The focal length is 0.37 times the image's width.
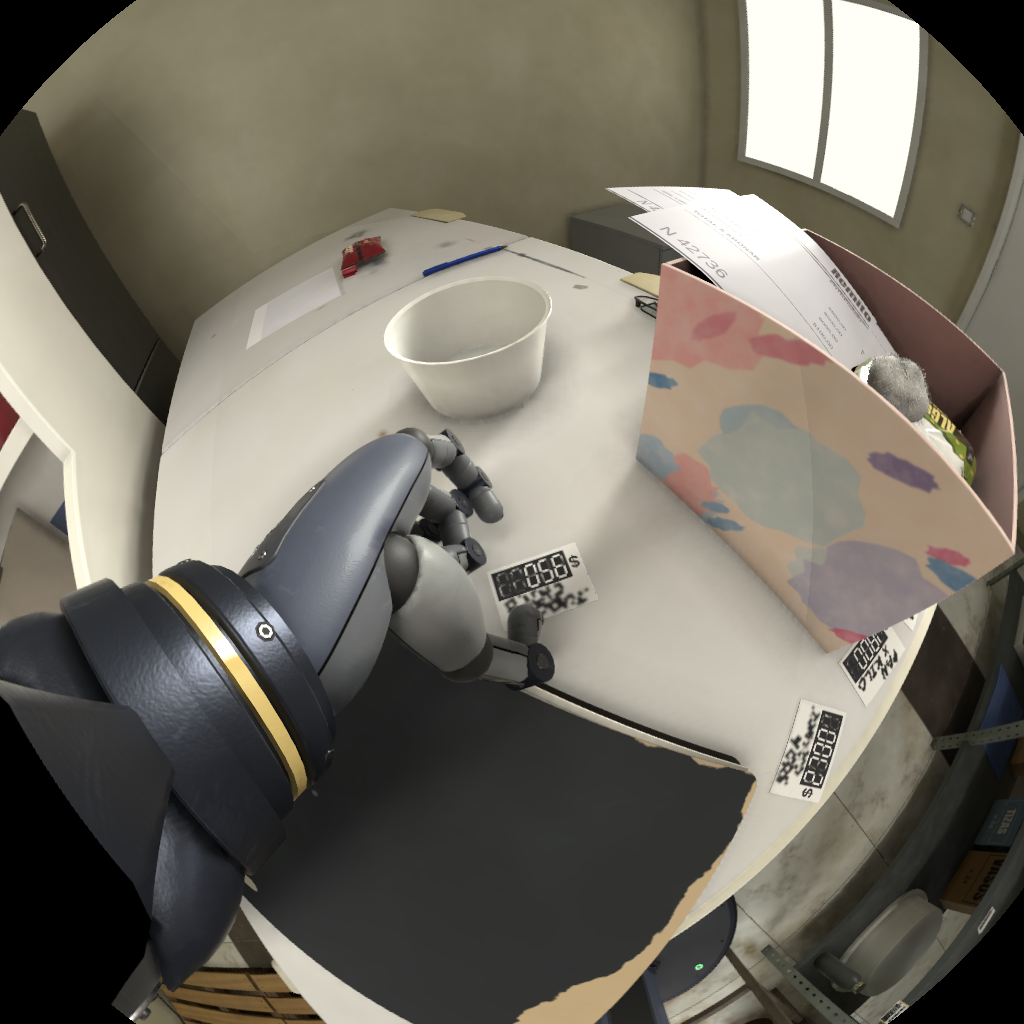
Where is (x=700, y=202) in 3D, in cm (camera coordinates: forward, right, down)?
(16.2, 11.7, -19.2)

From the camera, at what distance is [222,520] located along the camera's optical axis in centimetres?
29.7

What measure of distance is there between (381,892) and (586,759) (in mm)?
135

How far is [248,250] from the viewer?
0.837 metres

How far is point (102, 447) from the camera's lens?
33.9 cm

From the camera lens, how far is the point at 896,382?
0.293ft

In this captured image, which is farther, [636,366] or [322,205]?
[322,205]

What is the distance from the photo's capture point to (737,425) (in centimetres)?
16.0

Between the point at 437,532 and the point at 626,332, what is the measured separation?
0.938ft

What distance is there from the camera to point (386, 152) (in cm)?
84.4

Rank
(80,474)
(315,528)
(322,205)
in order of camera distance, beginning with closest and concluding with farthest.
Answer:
(315,528)
(80,474)
(322,205)

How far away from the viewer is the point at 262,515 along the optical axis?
29.0 cm

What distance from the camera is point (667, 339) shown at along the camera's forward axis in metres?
0.167

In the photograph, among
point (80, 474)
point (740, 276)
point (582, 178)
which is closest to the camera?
point (740, 276)

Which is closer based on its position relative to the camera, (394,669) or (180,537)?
(394,669)

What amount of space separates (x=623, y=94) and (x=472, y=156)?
2.960 feet

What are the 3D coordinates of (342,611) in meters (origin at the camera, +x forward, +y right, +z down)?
(0.074, -0.036, 0.021)

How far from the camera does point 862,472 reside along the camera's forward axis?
10.7 centimetres

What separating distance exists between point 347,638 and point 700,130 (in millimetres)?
2791

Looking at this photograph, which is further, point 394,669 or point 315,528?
point 394,669

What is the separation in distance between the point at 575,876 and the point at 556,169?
1.990m

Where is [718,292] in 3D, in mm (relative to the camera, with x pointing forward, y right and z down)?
(124, 85, -90)

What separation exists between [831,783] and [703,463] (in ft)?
0.709
